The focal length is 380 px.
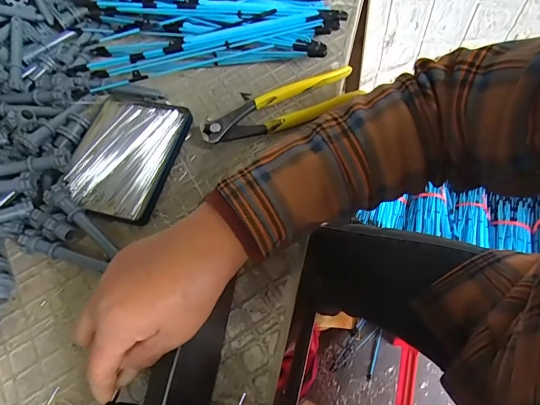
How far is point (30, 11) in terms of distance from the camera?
1.507 feet

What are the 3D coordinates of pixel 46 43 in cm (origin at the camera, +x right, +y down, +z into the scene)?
(-25.7, -18.4, 46.4)

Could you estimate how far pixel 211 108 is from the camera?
410mm

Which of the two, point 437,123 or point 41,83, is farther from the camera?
point 41,83

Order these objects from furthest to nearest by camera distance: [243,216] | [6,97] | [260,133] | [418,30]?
[418,30], [6,97], [260,133], [243,216]

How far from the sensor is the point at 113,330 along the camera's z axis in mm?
232

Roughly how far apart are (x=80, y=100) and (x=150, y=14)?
0.120 m

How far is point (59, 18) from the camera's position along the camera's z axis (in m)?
0.471

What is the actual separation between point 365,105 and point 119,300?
0.204m

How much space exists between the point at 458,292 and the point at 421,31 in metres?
0.564

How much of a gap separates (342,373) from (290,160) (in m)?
0.856

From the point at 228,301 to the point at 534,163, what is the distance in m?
0.237

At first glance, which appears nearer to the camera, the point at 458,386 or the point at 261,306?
the point at 261,306

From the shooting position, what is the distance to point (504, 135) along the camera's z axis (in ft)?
0.740

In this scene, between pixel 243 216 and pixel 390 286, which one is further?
pixel 390 286

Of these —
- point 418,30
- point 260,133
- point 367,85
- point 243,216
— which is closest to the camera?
point 243,216

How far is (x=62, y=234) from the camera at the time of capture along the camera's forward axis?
0.343 meters

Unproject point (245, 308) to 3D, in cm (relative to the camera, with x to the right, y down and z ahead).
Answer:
(-1.9, 8.5, 31.1)

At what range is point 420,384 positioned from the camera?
0.929 meters

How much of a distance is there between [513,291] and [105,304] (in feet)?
1.313

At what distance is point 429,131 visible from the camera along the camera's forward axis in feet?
0.834

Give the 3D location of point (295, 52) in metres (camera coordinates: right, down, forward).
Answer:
(0.026, -0.154, 0.394)

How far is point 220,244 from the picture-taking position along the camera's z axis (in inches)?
9.43
